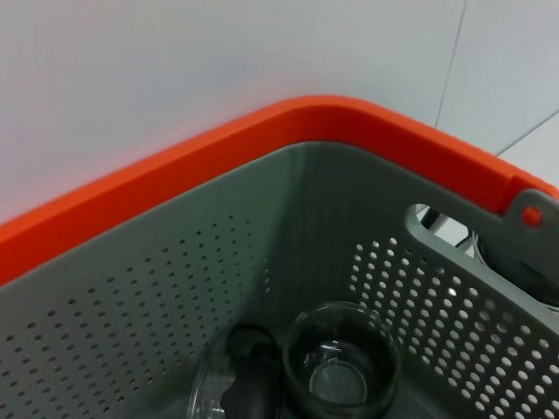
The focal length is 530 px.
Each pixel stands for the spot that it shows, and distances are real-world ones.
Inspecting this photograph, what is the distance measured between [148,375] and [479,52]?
32.6 centimetres

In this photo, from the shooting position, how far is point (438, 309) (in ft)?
1.019

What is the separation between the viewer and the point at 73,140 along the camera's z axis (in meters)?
0.224

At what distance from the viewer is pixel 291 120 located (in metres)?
0.280

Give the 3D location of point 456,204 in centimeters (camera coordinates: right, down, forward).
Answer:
(9.0, -0.4, 26.2)

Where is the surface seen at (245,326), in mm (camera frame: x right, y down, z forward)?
(-19, 79, 367)

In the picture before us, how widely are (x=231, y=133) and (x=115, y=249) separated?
7.9 cm

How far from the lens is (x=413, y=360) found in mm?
354

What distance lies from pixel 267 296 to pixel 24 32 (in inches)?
8.99

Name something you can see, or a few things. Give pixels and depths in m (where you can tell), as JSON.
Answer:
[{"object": "clear glass teacup", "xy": [343, 367]}, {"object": "bin", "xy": [175, 288], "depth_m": 0.300}]

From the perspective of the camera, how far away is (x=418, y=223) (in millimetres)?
296

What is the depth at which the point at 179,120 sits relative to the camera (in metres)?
0.253

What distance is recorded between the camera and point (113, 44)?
0.213m

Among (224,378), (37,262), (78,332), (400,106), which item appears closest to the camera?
(37,262)

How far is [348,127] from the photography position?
0.932ft

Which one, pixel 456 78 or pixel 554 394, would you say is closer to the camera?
pixel 554 394

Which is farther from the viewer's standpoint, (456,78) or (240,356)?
(456,78)

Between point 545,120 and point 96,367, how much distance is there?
506 millimetres
